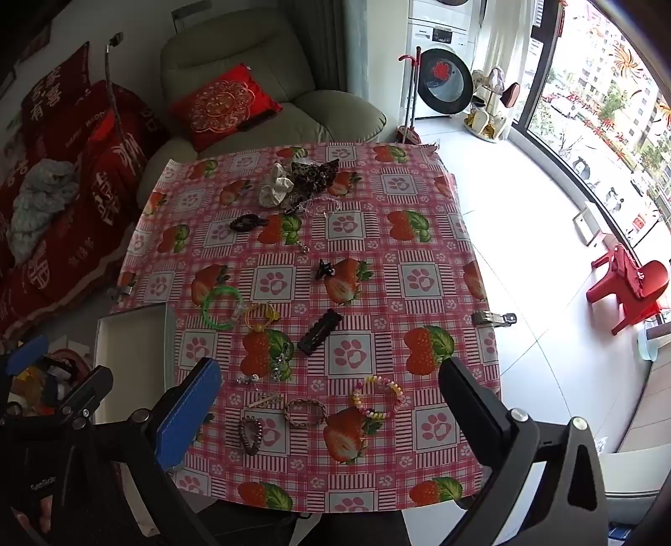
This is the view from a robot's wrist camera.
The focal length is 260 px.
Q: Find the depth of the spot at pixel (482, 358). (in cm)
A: 36.2 centimetres from the camera.
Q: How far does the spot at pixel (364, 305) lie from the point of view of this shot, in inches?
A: That's 16.3 inches.
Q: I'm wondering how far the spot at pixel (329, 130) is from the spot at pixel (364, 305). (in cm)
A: Estimated: 70.5 centimetres.
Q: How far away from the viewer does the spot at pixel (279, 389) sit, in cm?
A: It's about 36.2 centimetres away.
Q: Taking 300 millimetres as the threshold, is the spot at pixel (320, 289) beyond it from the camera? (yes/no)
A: Yes.
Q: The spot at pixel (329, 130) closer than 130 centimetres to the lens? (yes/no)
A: Yes.
